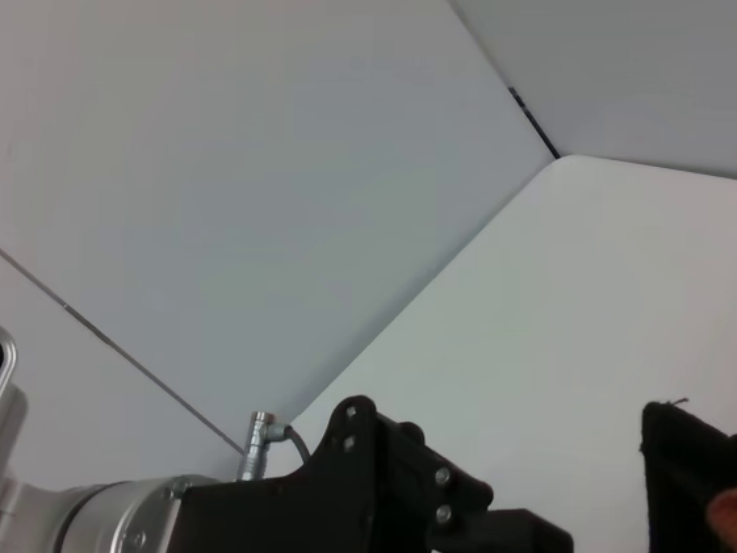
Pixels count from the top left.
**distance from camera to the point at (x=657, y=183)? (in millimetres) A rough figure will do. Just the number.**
623

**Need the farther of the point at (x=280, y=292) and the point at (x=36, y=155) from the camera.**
point at (x=280, y=292)

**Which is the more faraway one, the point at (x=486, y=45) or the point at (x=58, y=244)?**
point at (x=486, y=45)

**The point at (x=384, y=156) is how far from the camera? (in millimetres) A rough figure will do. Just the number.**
699

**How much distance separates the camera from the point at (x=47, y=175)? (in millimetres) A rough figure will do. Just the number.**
595

